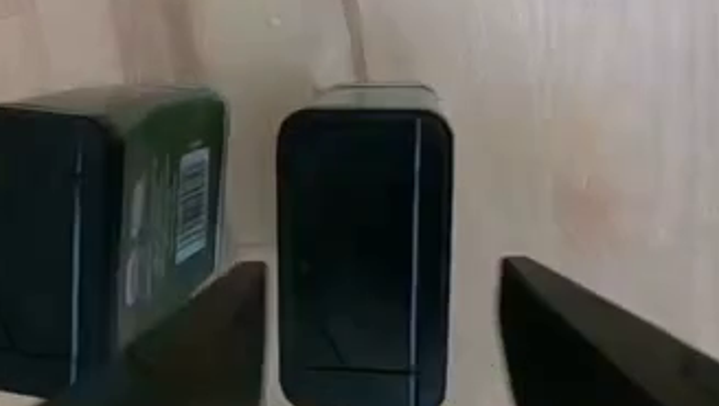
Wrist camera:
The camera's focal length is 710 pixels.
Along the viewing axis, the spot at (305, 365) lies beyond the spot at (169, 343) by 2.2 inches.
Looking through the camera, the spot at (358, 314) is about 5.0 inches away.
Seen from the camera, the spot at (152, 150) lies at a depth of 5.8 inches.
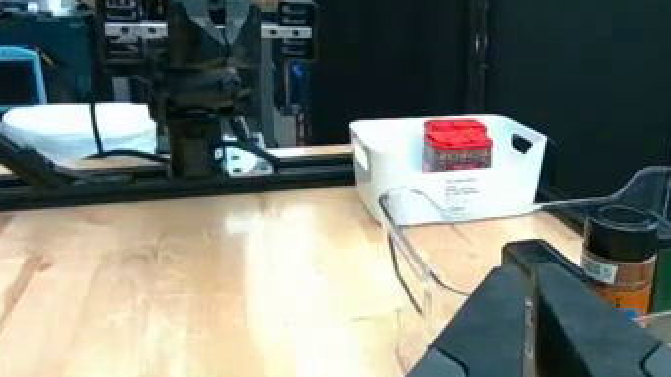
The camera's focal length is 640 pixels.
Along the viewing axis, the spot at (462, 176) lies beyond the spot at (585, 328) by 23.4 inches.
Looking through the camera, the spot at (302, 46) is about 24.4 inches away.
Seen from the camera, the spot at (506, 60) lies at a depth of 56.5 inches.
